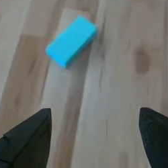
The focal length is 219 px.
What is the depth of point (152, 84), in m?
0.253
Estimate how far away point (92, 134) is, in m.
0.230
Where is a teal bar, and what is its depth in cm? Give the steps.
Pixel: (71, 40)
Edges: (53, 60), (91, 21)
Size in the image = sqrt((91 - 53)^2 + (60 - 21)^2) = 54 px
True size: about 6.4 cm
Distance = focal length * true size / size in the image = 219 * 6.4 / 54 = 26.0 cm
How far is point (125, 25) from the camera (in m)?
0.278
